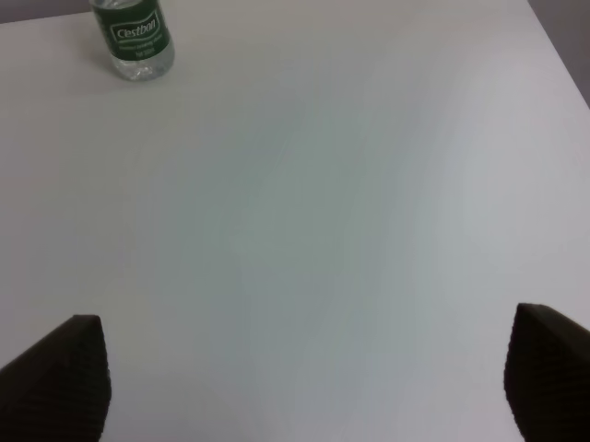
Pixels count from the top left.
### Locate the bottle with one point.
(135,40)

